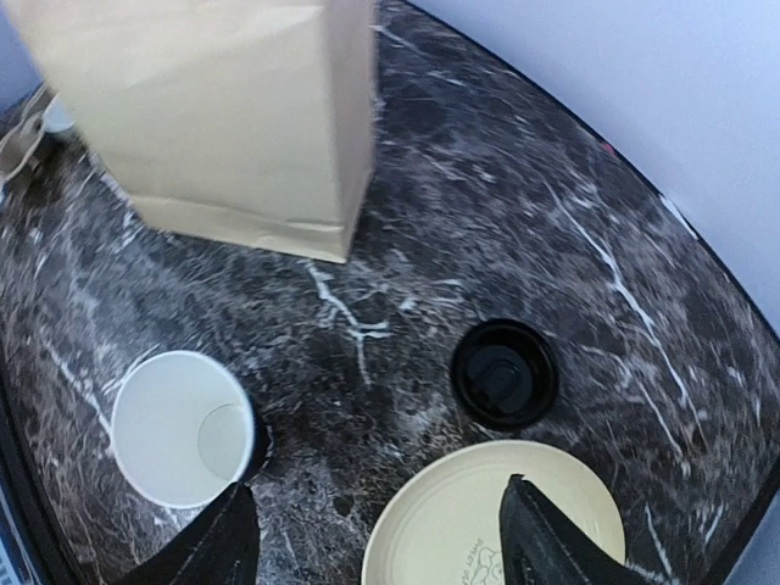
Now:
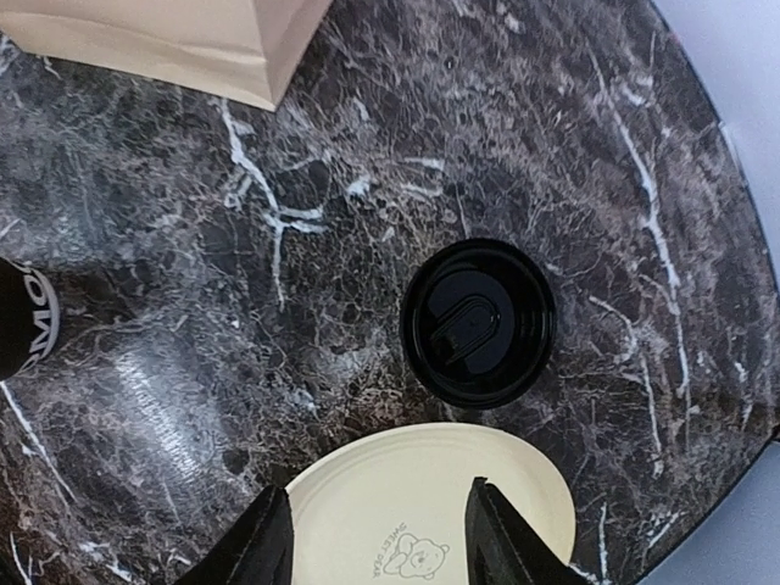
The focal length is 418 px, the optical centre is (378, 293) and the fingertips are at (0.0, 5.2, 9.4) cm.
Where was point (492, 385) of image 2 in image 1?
[523, 415]
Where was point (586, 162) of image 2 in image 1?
[557, 257]
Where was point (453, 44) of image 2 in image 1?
[451, 201]
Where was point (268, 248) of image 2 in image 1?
[354, 350]
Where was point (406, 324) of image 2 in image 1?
[455, 385]
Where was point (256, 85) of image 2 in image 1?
[333, 246]
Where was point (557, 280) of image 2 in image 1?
[554, 341]
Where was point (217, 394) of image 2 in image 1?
[327, 455]
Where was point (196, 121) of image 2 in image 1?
[292, 274]
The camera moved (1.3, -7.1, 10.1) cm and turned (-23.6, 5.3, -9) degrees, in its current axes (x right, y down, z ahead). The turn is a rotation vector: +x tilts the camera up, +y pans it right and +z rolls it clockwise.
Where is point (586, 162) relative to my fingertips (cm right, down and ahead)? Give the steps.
Match in image 1: (557, 257)
Lens distortion: too large to triangulate
Depth ≈ 24.3 cm
Right of the camera ≈ 13.7 cm
Down from the camera ≈ -8.6 cm
Offset = (right, down, depth) - fingertips = (13.7, -8.6, 24.3) - (0.0, 5.2, 9.4) = (13.7, -13.8, 14.9) cm
If I closed now, would that point be between the fingertips? no
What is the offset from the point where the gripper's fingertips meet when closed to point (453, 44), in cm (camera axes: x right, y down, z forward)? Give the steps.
Match in image 1: (451, 201)
Lens distortion: too large to triangulate
Depth ≈ 23.1 cm
Right of the camera ≈ 4.8 cm
Down from the camera ≈ -15.8 cm
Offset = (right, down, depth) - fingertips = (4.8, -15.8, 23.1) - (0.0, 5.2, 9.4) = (4.8, -21.0, 13.7) cm
If I closed now, would that point be between the fingertips? no
